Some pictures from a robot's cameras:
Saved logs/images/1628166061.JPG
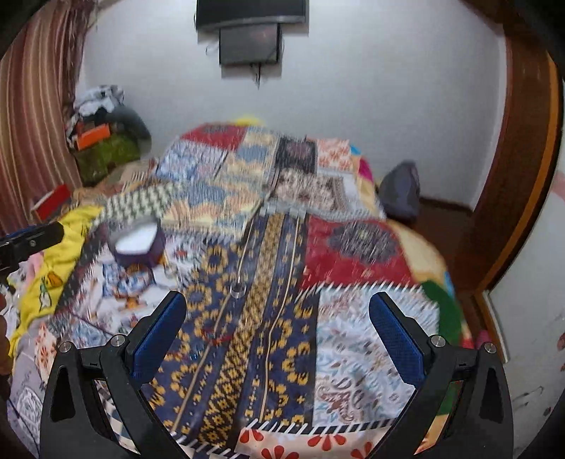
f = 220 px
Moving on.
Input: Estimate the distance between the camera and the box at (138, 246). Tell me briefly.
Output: Its depth is about 293mm.
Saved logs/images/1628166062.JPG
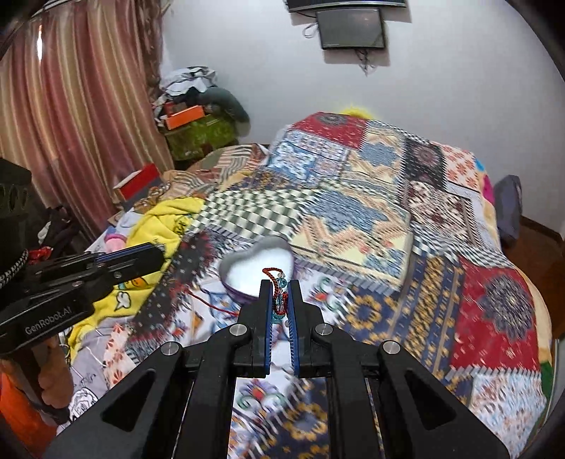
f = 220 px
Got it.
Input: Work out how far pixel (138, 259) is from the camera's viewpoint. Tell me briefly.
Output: I'd say 124mm.
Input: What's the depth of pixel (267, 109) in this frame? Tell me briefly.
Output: Estimated at 1490mm.
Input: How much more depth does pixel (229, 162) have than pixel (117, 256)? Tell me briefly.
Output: Close to 949mm.
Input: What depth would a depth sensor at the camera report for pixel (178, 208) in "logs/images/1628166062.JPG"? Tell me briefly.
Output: Looks like 541mm.
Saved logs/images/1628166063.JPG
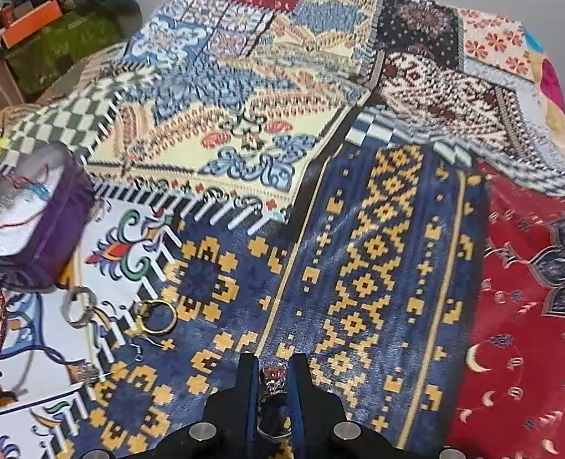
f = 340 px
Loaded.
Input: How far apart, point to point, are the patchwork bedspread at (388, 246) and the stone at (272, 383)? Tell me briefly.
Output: Roughly 79mm in a straight line.
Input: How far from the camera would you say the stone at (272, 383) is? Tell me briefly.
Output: The depth is 129mm.
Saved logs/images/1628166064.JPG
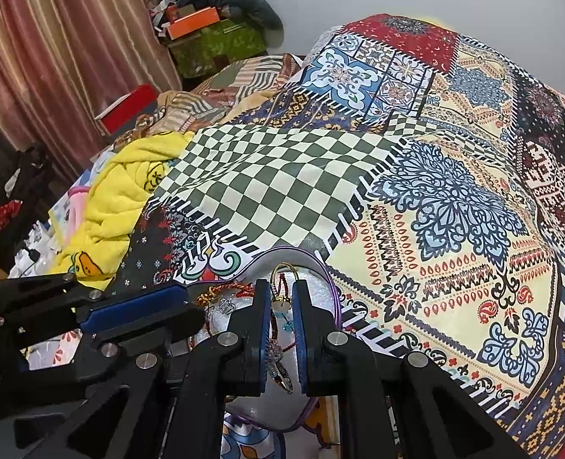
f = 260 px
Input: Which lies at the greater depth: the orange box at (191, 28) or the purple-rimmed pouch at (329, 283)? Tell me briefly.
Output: The orange box is further.
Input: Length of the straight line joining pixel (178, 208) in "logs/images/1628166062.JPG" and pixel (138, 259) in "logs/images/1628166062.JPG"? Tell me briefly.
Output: It's about 456mm.
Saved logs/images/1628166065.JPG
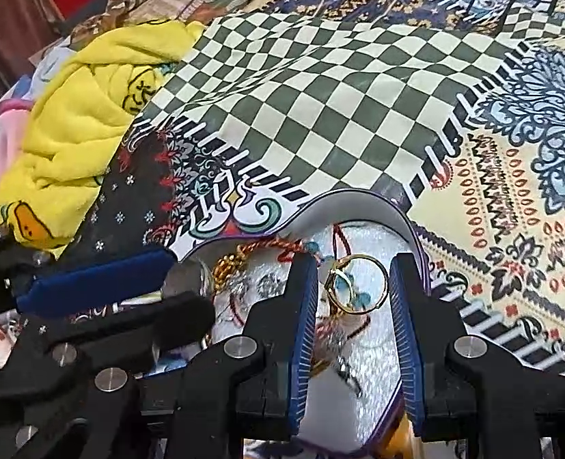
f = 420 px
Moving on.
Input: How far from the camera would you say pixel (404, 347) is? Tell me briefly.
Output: That's 86mm.
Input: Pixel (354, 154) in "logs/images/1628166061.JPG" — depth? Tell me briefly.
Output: I'd say 748mm.
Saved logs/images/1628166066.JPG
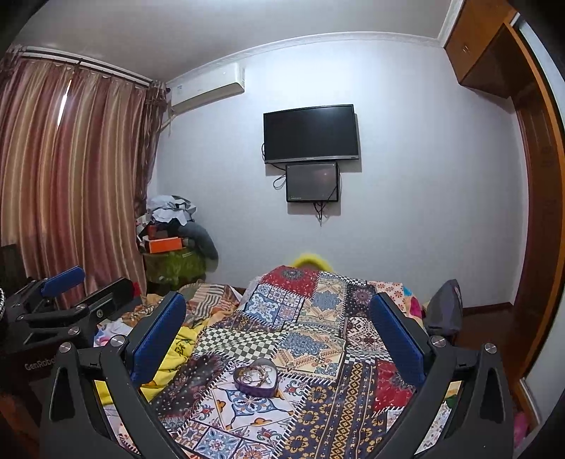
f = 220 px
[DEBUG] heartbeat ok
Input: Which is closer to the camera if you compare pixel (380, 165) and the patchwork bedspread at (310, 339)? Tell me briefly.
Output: The patchwork bedspread at (310, 339) is nearer the lens.
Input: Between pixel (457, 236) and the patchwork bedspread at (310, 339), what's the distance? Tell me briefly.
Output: Straight line: 1525mm.
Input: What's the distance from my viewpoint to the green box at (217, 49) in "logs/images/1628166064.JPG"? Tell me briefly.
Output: I'd estimate 1135mm.
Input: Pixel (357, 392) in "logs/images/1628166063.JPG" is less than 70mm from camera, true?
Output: No
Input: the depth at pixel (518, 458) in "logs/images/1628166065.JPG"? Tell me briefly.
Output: 50mm.
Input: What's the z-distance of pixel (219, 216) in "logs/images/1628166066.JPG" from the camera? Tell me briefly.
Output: Roughly 1940mm.
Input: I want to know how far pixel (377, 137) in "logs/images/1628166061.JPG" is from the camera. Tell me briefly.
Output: Maybe 1341mm.
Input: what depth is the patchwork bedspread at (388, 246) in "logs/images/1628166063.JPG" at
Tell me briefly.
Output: It's about 151mm away.
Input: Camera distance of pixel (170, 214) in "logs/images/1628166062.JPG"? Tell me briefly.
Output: Estimated at 532mm.
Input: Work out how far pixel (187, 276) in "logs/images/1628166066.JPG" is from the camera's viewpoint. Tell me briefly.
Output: Maybe 1763mm.
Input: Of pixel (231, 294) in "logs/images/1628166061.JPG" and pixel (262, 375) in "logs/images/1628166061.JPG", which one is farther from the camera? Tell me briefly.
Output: Pixel (231, 294) in "logs/images/1628166061.JPG" sits farther back.
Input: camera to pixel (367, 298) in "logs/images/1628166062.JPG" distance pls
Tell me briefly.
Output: It's about 237mm away.
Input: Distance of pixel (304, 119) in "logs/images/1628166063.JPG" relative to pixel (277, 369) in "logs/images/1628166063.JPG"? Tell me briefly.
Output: Best guess: 149mm.
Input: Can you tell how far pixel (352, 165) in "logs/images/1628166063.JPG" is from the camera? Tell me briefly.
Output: I'd say 168mm.
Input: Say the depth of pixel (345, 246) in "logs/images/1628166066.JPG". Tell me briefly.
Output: Estimated at 1617mm.
